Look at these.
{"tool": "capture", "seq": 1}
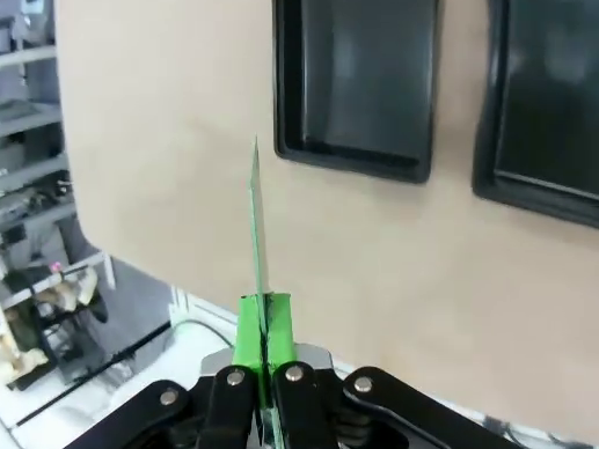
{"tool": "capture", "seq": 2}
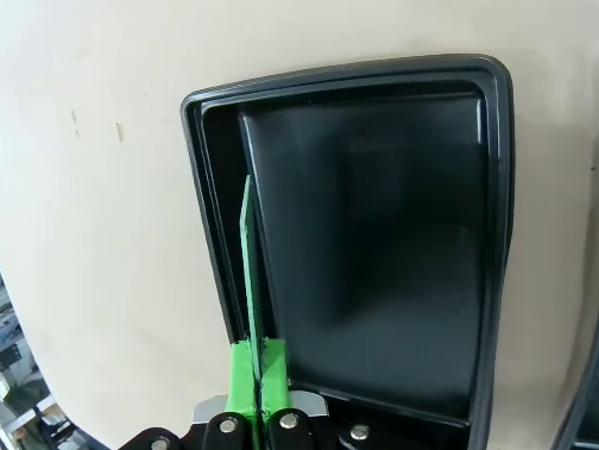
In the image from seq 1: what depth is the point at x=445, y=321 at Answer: 14.4 inches
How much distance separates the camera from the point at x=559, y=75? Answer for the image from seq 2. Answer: 5.3 inches
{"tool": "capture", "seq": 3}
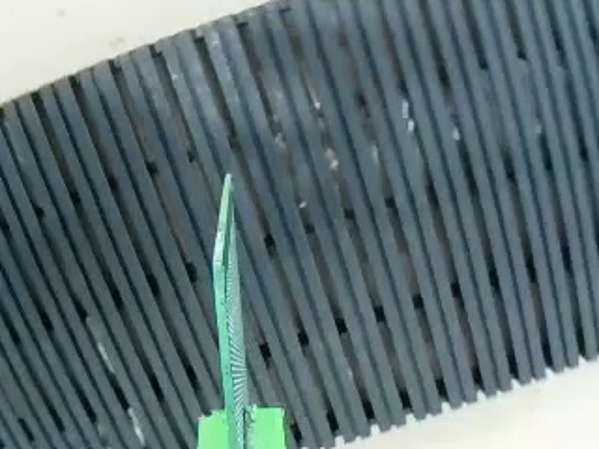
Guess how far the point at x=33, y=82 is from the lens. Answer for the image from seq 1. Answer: 89.1 inches
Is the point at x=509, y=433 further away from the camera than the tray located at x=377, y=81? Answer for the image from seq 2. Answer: Yep
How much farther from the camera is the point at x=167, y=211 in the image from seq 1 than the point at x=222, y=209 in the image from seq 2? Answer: 12.9 inches
